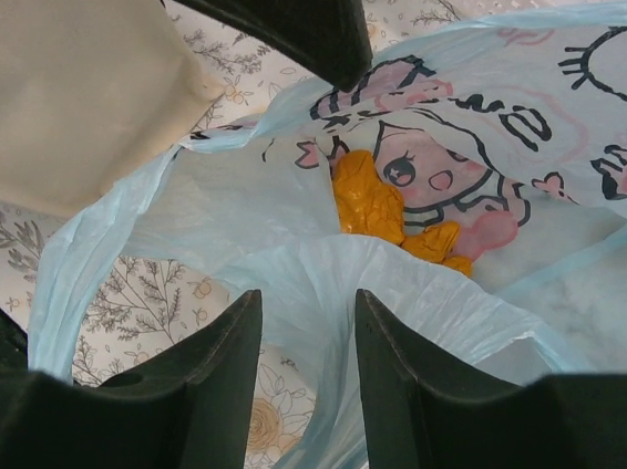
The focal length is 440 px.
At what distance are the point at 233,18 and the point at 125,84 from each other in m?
0.18

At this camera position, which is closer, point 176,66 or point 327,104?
point 327,104

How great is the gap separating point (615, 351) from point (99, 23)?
401mm

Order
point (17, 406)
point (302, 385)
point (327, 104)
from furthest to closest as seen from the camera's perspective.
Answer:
point (302, 385)
point (327, 104)
point (17, 406)

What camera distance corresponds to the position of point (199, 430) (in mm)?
69

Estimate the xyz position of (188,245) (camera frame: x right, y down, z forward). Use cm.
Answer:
(-6.5, 0.6, 22.5)

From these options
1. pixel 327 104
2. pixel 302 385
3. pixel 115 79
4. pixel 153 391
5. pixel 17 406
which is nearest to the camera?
pixel 17 406

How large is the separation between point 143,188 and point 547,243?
0.30m

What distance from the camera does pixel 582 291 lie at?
0.33m

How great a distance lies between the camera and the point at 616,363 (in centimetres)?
31.9

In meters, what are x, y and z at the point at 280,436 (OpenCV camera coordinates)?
(-0.024, 0.148, 0.313)

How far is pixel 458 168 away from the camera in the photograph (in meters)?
0.34

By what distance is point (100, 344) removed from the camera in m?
0.32

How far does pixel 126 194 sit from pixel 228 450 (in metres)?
0.10

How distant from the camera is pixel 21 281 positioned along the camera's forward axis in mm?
330

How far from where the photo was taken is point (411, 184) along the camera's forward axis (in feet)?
1.11

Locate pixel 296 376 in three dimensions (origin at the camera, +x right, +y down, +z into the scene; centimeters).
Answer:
(-1.3, 10.5, 31.8)

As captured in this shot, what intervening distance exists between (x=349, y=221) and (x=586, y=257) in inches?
7.30

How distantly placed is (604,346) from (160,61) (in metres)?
0.37

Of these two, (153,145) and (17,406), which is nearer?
(17,406)

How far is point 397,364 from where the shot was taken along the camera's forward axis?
84mm

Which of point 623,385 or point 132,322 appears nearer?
point 623,385

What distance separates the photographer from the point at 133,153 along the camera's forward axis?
318 mm
